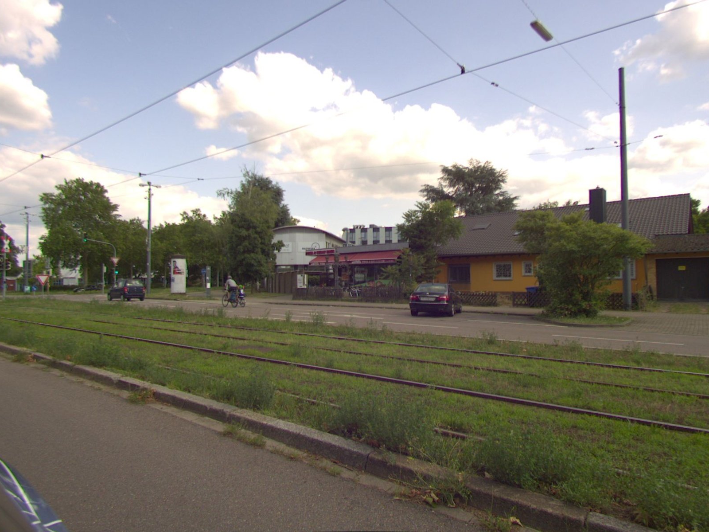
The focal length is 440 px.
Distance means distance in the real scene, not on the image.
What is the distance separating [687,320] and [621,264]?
4.12 metres

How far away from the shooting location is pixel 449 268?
34.8 metres

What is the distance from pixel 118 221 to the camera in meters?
75.6

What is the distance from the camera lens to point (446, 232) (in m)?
33.4

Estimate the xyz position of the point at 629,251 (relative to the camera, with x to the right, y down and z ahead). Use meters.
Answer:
(9.63, -0.50, 15.17)

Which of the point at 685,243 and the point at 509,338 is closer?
the point at 509,338

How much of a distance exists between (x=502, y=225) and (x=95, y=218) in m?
64.8

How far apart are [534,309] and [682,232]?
1165cm

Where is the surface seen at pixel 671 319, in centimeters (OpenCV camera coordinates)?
(1237, 202, 1687)

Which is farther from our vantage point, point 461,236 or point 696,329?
point 461,236

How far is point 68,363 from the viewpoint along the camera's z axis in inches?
283

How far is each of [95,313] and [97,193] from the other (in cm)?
6213

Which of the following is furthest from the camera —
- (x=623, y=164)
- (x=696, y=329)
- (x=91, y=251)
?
(x=91, y=251)

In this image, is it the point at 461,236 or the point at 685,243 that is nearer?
the point at 685,243

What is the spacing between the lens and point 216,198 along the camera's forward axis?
48.7m

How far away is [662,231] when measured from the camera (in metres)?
27.0

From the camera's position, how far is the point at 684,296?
22.9 metres

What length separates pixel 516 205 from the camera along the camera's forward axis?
2484 inches

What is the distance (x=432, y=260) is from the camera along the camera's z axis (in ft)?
103

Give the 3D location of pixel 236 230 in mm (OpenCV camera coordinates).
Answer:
(-11234, -3256, 42510)

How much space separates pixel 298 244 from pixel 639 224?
48322mm

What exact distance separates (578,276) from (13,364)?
17.4 metres

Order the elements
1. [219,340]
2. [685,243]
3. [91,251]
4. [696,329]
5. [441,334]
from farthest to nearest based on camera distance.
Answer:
[91,251], [685,243], [696,329], [441,334], [219,340]
